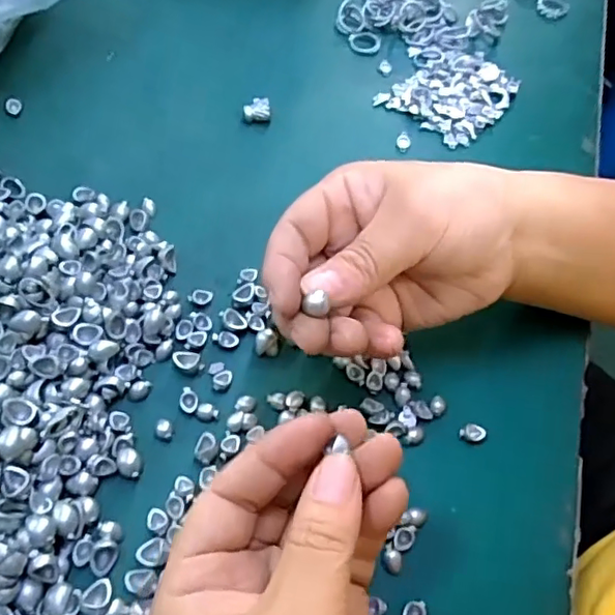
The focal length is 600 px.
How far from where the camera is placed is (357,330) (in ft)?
0.71

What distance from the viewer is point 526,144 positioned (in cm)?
37.8

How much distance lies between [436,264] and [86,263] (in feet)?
0.53

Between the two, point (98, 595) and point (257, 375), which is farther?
point (257, 375)

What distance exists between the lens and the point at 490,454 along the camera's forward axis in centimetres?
26.5

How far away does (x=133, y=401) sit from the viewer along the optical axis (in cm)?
25.7

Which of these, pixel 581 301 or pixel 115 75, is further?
pixel 115 75

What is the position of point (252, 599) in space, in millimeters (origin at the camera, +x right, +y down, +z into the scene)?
(-16, 83, 169)

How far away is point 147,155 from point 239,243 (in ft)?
0.27

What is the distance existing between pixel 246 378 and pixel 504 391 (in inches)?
4.74

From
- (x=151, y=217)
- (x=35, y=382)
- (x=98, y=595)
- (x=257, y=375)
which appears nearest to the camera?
(x=98, y=595)

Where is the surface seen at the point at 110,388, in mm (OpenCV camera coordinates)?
(-84, 35, 253)

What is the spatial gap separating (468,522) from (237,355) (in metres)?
0.12

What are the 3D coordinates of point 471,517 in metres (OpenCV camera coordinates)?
(0.068, 0.087, 0.249)

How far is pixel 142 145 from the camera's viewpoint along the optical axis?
34.5cm

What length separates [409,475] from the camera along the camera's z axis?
0.25 m

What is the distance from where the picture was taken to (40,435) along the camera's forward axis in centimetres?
23.1

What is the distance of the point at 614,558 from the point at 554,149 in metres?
0.24

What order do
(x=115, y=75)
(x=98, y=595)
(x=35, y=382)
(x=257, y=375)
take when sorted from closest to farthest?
(x=98, y=595) → (x=35, y=382) → (x=257, y=375) → (x=115, y=75)

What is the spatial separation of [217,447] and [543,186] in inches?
6.95

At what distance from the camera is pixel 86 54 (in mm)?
379

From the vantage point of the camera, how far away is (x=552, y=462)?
0.876ft

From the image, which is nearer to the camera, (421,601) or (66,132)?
(421,601)
